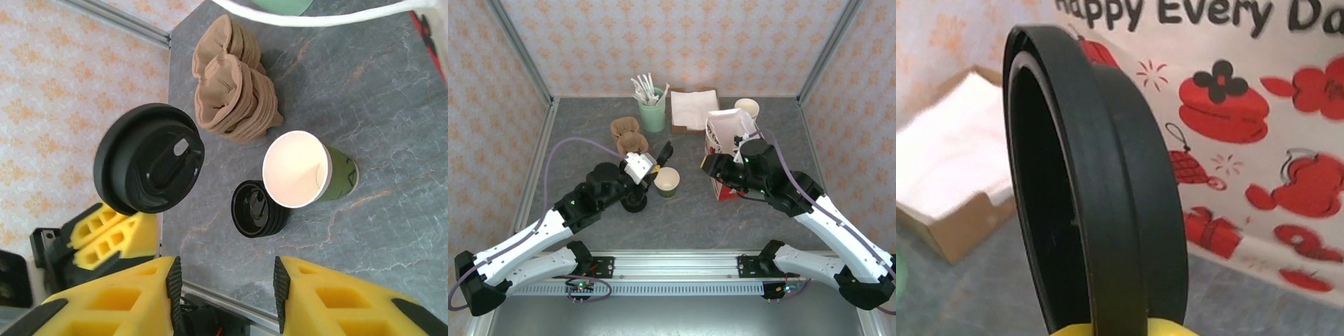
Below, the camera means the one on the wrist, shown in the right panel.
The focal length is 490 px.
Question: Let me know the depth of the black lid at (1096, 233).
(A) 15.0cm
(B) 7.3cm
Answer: B

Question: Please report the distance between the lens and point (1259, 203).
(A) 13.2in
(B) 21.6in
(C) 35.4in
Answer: A

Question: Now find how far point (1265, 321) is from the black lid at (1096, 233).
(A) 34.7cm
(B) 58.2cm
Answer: A

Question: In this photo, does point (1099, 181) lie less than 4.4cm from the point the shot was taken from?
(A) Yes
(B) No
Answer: B

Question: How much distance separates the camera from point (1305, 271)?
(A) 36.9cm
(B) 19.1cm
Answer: A

